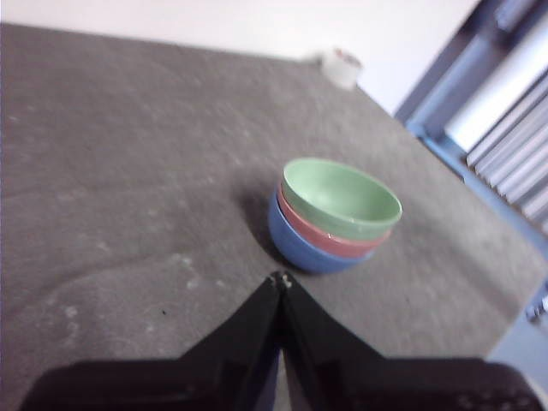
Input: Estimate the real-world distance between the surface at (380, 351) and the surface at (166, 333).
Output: about 257mm
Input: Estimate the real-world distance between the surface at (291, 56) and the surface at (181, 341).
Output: about 874mm
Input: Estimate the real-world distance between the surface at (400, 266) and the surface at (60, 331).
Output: about 468mm
